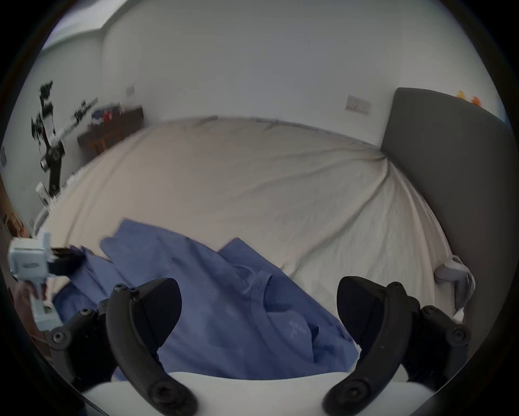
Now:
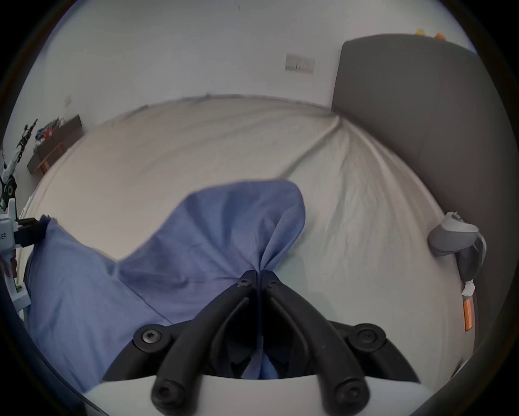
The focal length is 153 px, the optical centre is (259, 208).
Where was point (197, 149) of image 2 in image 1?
[295, 184]
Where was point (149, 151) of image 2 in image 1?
[252, 175]
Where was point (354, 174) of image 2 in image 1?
[394, 220]
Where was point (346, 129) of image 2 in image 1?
[393, 175]
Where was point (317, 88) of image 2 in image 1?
[371, 129]
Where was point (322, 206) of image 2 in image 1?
[374, 240]
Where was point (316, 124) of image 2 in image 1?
[372, 171]
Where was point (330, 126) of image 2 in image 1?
[382, 173]
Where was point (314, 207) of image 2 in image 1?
[370, 240]
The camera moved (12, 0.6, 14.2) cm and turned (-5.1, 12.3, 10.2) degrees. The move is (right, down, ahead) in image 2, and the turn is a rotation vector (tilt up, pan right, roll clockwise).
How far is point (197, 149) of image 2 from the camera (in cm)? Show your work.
In image 1: (295, 184)
Lens distortion: too large to triangulate
Estimated depth ≈ 28.2 cm
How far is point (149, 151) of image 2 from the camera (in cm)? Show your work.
In image 1: (252, 175)
Lens distortion: too large to triangulate
Estimated depth ≈ 28.3 cm
